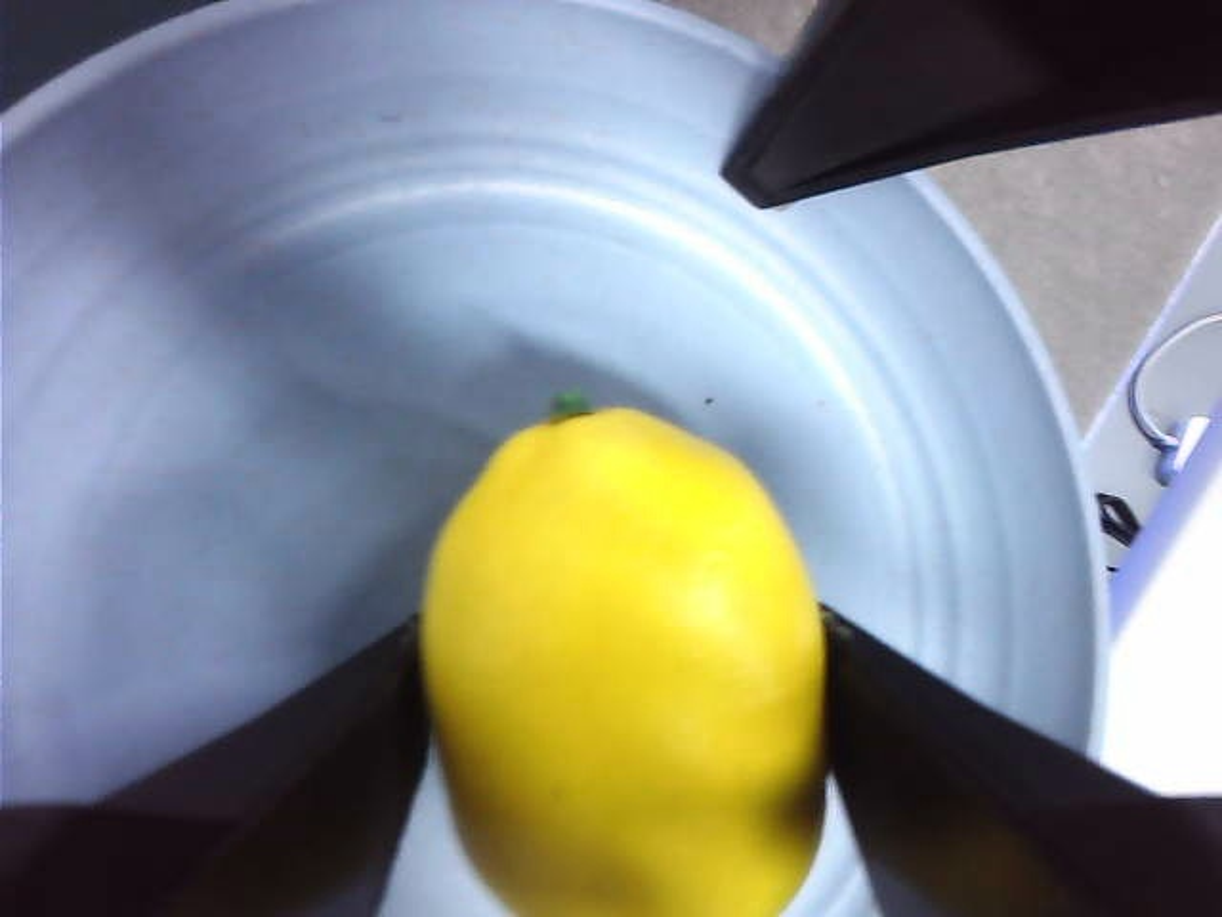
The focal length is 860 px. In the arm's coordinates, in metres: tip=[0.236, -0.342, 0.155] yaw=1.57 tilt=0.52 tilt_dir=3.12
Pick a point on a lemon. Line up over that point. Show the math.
Lemon: pixel (621, 660)
Going straight down, the gripper lands at: (625, 635)
Offset right in the picture ≈ -0.001 m
Offset up in the picture ≈ -0.001 m
Picture right, in the arm's axes = (cos(yaw), sin(yaw)) = (cos(1.57), sin(1.57)) = (0.001, 1.000)
Picture up, in the arm's axes = (-sin(yaw), cos(yaw)) = (-1.000, 0.001)
Move = offset right × picture right + offset up × picture up = -0.001 × (0.001, 1.000) + (-0.001) × (-1.000, 0.001) = (0.001, -0.001) m
Goal = tip + move = (0.236, -0.342) + (0.001, -0.001) = (0.237, -0.343) m
Distance to move = √(0.001² + (-0.001)²) = 0.001 m
Already lined up (within 0.02 m)? 0.001 < 0.02, so yes
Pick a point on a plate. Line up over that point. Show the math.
Plate: pixel (270, 383)
Going straight down, the gripper lands at: (625, 635)
Offset right in the picture ≈ -0.066 m
Offset up in the picture ≈ 0.046 m
Picture right, in the arm's axes = (cos(yaw), sin(yaw)) = (cos(1.57), sin(1.57)) = (0.001, 1.000)
Picture up, in the arm's axes = (-sin(yaw), cos(yaw)) = (-1.000, 0.001)
Move = offset right × picture right + offset up × picture up = -0.066 × (0.001, 1.000) + 0.046 × (-1.000, 0.001) = (-0.046, -0.066) m
Goal = tip + move = (0.236, -0.342) + (-0.046, -0.066) = (0.190, -0.408) m
Distance to move = √((-0.046)² + (-0.066)²) = 0.080 m
Already lined up (within 0.02 m)? 0.080 ≥ 0.02, so no
